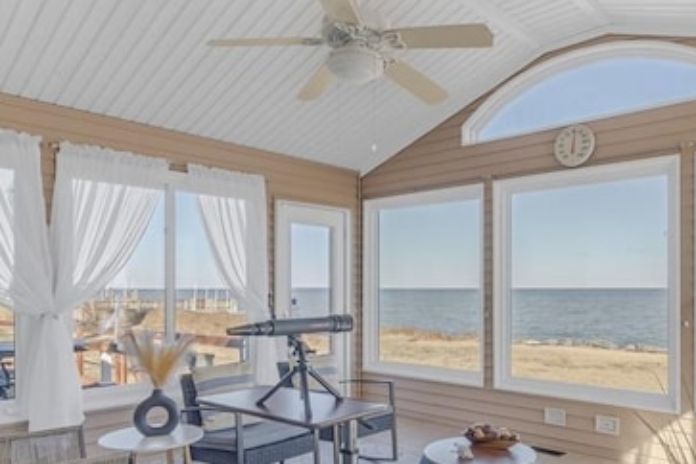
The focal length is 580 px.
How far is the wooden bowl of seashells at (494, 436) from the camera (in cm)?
338.3
